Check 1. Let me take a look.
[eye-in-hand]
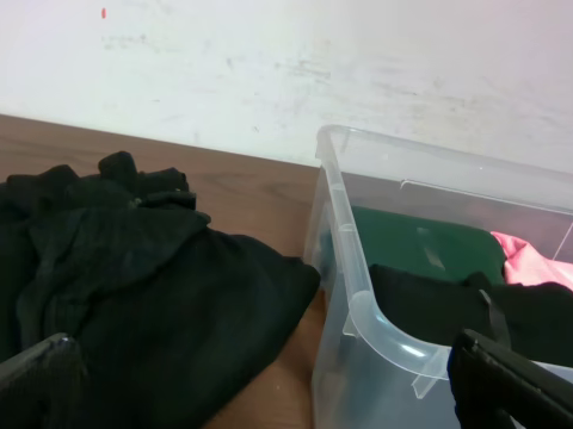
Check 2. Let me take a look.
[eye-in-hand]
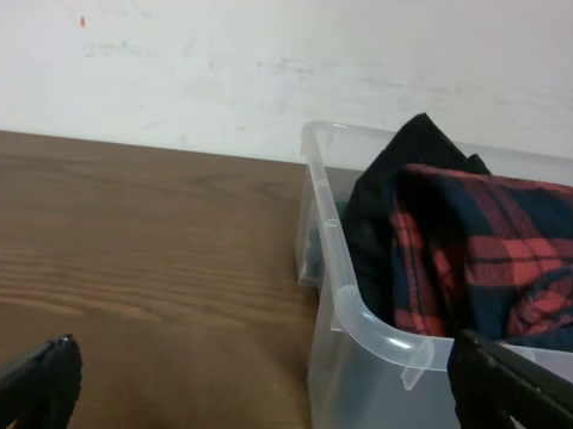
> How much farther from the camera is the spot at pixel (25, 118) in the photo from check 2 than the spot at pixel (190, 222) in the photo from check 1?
25.0 centimeters
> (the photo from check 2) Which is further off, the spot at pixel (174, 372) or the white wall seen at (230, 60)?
The white wall seen at (230, 60)
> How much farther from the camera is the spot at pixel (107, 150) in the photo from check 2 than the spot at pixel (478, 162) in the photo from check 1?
15.9 centimeters
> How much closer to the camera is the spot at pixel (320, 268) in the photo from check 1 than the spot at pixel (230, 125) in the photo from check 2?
23.3 centimeters
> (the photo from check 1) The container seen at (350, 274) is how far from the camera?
19.0 centimeters
